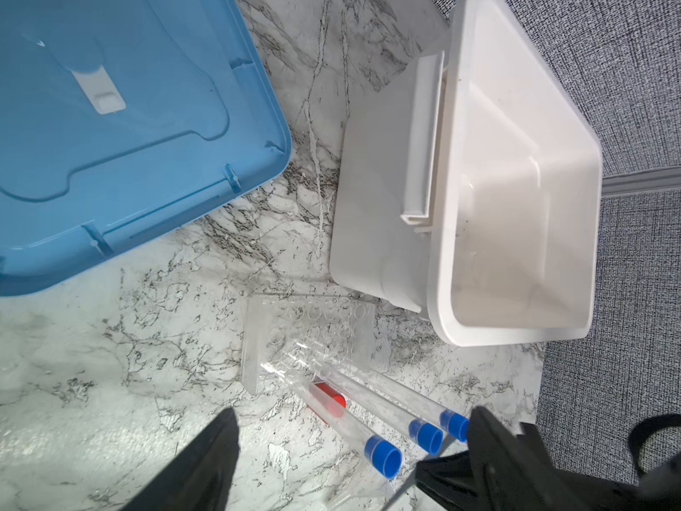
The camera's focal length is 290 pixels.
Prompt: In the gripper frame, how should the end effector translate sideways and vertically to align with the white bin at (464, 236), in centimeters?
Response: Right: 19.8 cm / down: 9.8 cm

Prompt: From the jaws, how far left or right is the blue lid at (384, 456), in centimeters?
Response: Right: 2.0 cm

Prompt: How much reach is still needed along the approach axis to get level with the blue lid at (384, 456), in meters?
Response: 0.039 m

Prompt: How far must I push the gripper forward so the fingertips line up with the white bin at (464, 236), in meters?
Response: 0.390 m

